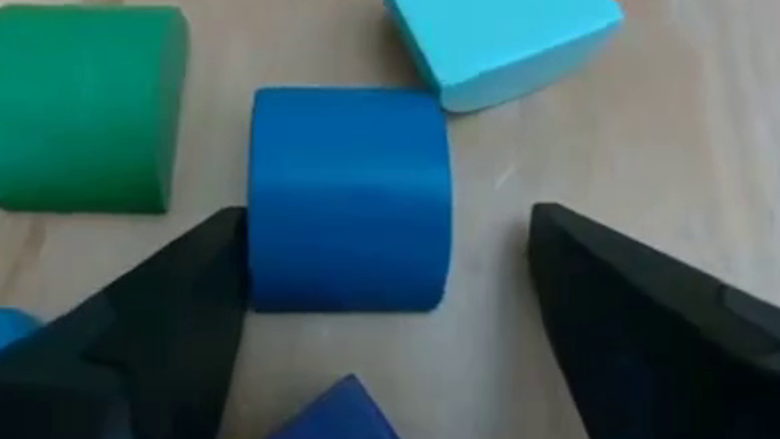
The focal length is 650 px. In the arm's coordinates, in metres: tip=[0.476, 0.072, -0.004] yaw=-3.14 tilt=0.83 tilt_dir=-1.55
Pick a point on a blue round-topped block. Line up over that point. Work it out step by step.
Blue round-topped block: at (350, 196)
Going straight down, the gripper lands at: (384, 234)
Gap right in the image ≈ -0.006 m
Gap up in the image ≈ 0.000 m
Image right, in the arm's axes = (cos(yaw), sin(yaw)) = (cos(-3.14), sin(-3.14)) = (-1.000, -0.002)
Image up, in the arm's axes = (-sin(yaw), cos(yaw)) = (0.002, -1.000)
Move = gap right × image right + gap up × image up = -0.006 × (-1.000, -0.002) + 0.000 × (0.002, -1.000) = (0.006, 0.000) m
New position = tip + move = (0.476, 0.072) + (0.006, 0.000) = (0.482, 0.072) m
Length of the move = √(0.006² + 0.000²) = 0.006 m
Lined up to begin with (within 0.02 m)? 0.006 < 0.02, so yes
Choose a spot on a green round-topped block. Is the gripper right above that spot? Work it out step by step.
Green round-topped block: at (72, 132)
Going straight down, the gripper lands at: (384, 234)
Gap right in the image ≈ -0.050 m
Gap up in the image ≈ 0.012 m
Image right, in the arm's axes = (cos(yaw), sin(yaw)) = (cos(-3.14), sin(-3.14)) = (-1.000, -0.002)
Image up, in the arm's axes = (-sin(yaw), cos(yaw)) = (0.002, -1.000)
Move = gap right × image right + gap up × image up = -0.050 × (-1.000, -0.002) + 0.012 × (0.002, -1.000) = (0.050, -0.012) m
New position = tip + move = (0.476, 0.072) + (0.050, -0.012) = (0.526, 0.060) m
Length of the move = √(0.050² + (-0.012)²) = 0.051 m
Lined up (within 0.02 m)? 0.051 ≥ 0.02, so no
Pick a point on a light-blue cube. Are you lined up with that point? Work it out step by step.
Light-blue cube: at (497, 0)
Going straight down, the gripper lands at: (384, 234)
Gap right in the image ≈ 0.019 m
Gap up in the image ≈ 0.036 m
Image right, in the arm's axes = (cos(yaw), sin(yaw)) = (cos(-3.14), sin(-3.14)) = (-1.000, -0.002)
Image up, in the arm's axes = (-sin(yaw), cos(yaw)) = (0.002, -1.000)
Move = gap right × image right + gap up × image up = 0.019 × (-1.000, -0.002) + 0.036 × (0.002, -1.000) = (-0.019, -0.036) m
New position = tip + move = (0.476, 0.072) + (-0.019, -0.036) = (0.457, 0.036) m
Length of the move = √((-0.019)² + (-0.036)²) = 0.041 m
Lined up (within 0.02 m)? 0.041 ≥ 0.02, so no
